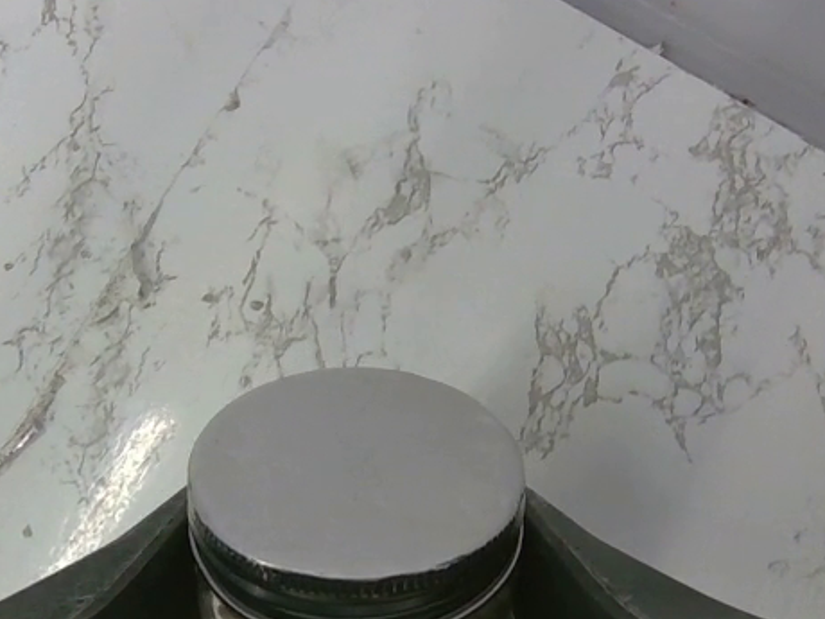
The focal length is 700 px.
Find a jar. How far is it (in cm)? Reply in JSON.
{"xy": [357, 492], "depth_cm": 11.4}
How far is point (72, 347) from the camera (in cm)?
24.2
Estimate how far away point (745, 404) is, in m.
0.226
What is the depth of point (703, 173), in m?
0.232
